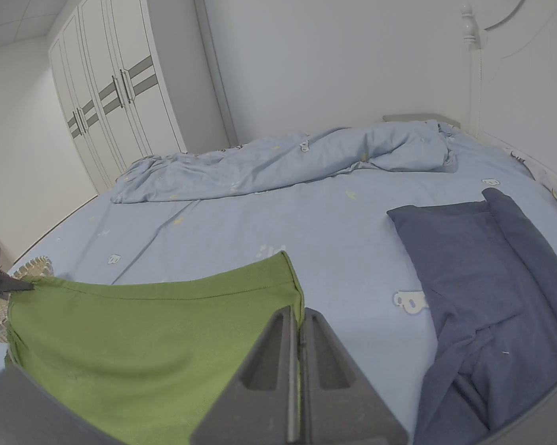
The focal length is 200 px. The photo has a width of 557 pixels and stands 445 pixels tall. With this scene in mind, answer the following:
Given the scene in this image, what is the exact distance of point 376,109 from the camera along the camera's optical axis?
1.147 m

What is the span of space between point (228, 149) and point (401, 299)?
992 mm

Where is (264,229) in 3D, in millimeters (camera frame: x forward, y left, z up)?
(398, 28, -14)

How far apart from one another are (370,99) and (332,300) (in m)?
1.367

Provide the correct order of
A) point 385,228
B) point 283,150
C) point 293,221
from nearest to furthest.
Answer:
point 385,228 → point 293,221 → point 283,150

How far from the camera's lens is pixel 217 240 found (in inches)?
15.77

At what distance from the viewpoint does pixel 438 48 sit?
741 millimetres

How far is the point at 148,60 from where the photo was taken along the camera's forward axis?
0.866m

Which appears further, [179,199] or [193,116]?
[193,116]

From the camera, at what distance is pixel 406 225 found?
0.930 feet

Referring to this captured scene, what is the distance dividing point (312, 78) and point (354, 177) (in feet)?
3.461

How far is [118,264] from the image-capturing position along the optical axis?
398 millimetres

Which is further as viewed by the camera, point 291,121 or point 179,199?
point 291,121

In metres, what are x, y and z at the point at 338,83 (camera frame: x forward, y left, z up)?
(1.123, -0.382, 0.902)

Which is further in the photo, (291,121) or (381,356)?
(291,121)

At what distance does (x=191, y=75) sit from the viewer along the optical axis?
111.3 centimetres

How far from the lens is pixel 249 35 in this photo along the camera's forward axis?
1.062m

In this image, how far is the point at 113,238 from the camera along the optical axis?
0.510m

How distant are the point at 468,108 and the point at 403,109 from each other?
22.47 inches

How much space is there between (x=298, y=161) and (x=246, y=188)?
0.158 metres

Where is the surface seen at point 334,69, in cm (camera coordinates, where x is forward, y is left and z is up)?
(107.7, -35.2, 97.8)

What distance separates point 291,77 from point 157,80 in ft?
2.792

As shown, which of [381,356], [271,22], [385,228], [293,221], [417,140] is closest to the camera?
[381,356]
